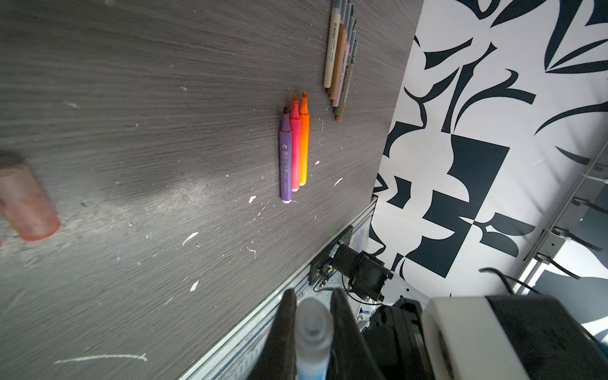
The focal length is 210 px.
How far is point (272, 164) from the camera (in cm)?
26.6
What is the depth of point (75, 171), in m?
0.126
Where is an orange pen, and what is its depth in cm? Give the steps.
Pixel: (305, 117)
Edges: (304, 91), (304, 184)
Span in pixels = 184 − 91 = 93 px
True span ≈ 11.7 cm
Distance from the camera = focal length × true span ÷ span in pixels = 210 × 11.7 ÷ 93 = 26.4 cm
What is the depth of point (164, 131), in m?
0.157
